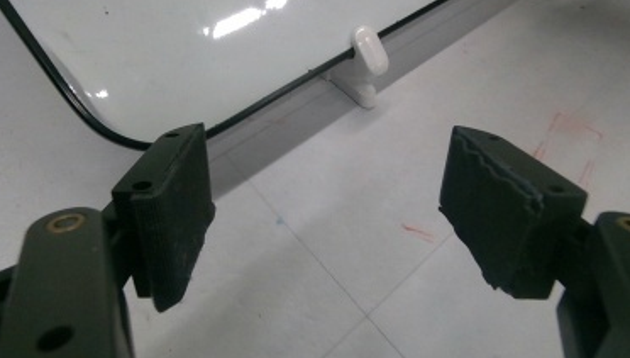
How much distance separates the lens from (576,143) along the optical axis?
18.9 centimetres

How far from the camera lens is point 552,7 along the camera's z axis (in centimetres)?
25.1

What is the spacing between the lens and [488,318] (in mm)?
139

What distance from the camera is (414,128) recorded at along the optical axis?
18.5 cm

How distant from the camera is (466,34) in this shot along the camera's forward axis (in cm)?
22.8

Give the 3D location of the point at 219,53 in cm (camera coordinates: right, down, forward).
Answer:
(-3.6, -4.6, 13.6)

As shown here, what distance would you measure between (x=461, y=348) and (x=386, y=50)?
15.8cm

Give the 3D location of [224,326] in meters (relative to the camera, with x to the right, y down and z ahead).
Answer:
(-0.032, 0.052, 0.128)

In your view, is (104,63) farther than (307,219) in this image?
No

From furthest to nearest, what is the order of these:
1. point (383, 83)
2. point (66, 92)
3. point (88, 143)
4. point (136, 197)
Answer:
point (383, 83)
point (88, 143)
point (66, 92)
point (136, 197)

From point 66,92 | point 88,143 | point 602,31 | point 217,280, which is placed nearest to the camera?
point 66,92

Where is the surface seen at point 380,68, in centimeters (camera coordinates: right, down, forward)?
(2.9, -4.9, 16.6)

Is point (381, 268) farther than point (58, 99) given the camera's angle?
No

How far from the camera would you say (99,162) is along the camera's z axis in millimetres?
160

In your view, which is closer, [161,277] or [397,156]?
[161,277]

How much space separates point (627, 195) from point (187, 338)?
20.2 centimetres

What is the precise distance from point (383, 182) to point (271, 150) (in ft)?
0.175

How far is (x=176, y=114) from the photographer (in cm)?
12.9

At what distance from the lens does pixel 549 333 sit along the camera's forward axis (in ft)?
0.452

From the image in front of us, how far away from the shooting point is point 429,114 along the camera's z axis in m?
0.190

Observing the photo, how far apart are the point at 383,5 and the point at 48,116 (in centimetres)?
16.7

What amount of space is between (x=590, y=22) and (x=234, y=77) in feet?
0.802

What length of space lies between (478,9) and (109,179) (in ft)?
0.789
